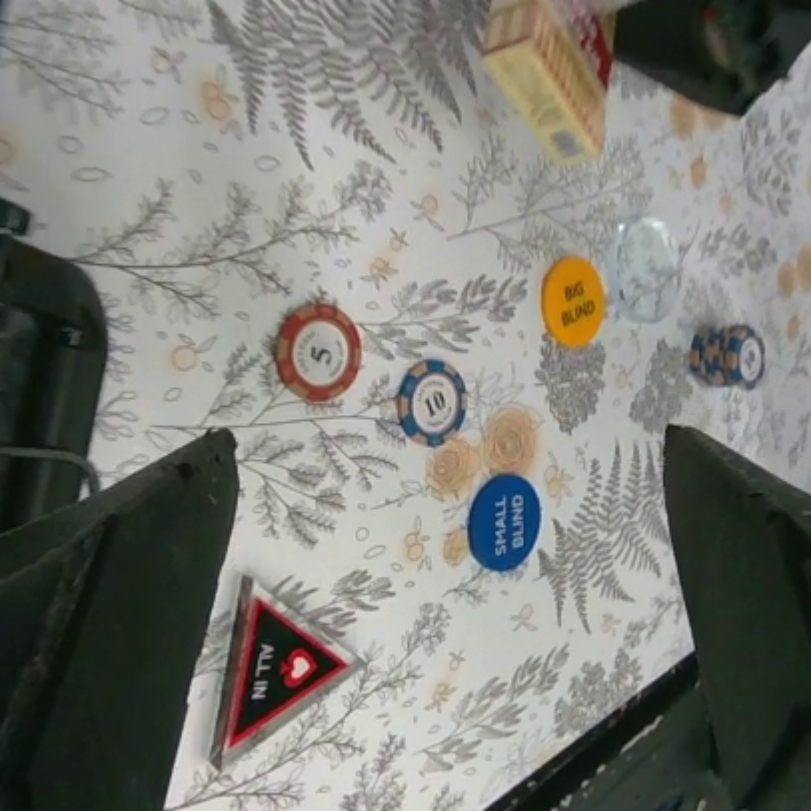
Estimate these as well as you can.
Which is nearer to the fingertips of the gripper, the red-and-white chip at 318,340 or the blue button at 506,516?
The red-and-white chip
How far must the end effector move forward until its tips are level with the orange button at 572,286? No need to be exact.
22 cm
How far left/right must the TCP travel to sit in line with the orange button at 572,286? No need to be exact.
Right by 7 cm
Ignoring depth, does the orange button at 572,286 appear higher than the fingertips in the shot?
Yes
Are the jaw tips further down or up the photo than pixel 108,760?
Up
